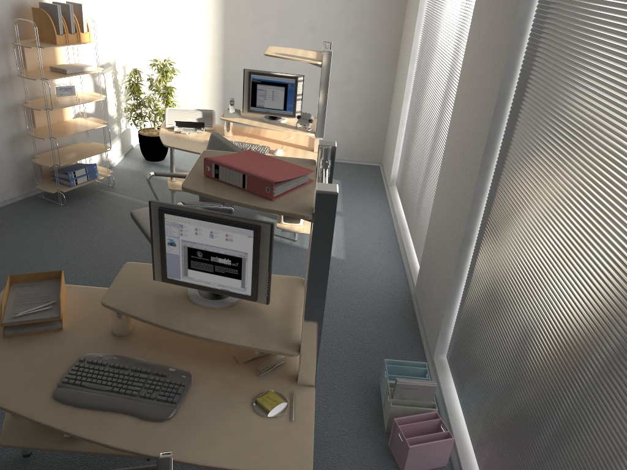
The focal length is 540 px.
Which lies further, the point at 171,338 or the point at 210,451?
the point at 171,338

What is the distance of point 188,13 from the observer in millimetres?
5878

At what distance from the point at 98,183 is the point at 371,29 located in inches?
130

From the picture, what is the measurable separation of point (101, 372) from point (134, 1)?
4966 mm

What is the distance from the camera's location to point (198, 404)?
2.00 metres

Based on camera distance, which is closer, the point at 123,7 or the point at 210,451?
the point at 210,451

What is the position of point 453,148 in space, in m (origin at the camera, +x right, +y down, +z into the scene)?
(0.87, -0.54, 3.39)

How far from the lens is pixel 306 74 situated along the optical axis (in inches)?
242

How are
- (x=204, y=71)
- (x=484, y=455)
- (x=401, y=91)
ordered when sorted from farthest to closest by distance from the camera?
(x=204, y=71), (x=401, y=91), (x=484, y=455)

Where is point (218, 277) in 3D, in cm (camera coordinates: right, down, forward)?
(-39, 18, 223)

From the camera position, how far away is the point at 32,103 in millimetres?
4634

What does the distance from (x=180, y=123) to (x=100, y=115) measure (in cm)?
119

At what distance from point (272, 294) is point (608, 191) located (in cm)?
137

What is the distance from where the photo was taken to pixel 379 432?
291 centimetres

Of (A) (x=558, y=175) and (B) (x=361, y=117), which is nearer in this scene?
(A) (x=558, y=175)

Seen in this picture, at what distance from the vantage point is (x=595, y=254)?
1.77 meters

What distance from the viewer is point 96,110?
17.9 ft

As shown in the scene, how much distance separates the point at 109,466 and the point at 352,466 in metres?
1.17

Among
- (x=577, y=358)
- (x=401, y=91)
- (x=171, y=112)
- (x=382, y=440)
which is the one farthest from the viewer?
(x=401, y=91)

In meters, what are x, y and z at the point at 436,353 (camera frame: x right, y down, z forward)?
(0.77, 0.74, 3.41)

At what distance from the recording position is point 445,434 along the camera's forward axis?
2.71 metres

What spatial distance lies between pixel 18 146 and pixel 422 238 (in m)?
3.61

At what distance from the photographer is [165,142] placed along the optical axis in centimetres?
450
